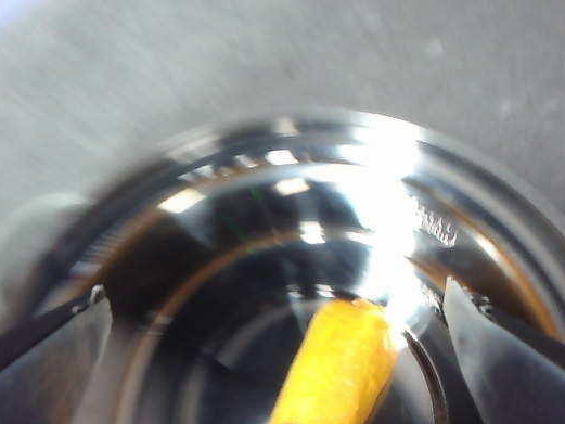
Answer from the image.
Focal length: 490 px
Quick sanity check: the yellow-orange corn @ [337, 371] more than 30 cm out from the camera?
Answer: No.
Quick sanity check: the surface at [490, 397] more than 19 cm out from the camera?
Answer: No.
Quick sanity check: the surface at [361, 150] more than 11 cm out from the camera?
Answer: Yes.
Quick sanity check: the surface at [61, 13] more than 70 cm out from the camera?
Answer: No.
Quick sanity check: the surface at [65, 350] more than 20 cm out from the camera?
Answer: No.
Quick sanity check: the surface at [128, 418] more than 38 cm out from the camera?
Answer: No.
Give the 3D distance separating the surface at [39, 74] and the yellow-orange corn @ [337, 371]. No need to be exact. Reply in plain English.
Answer: Looks like 43 cm.
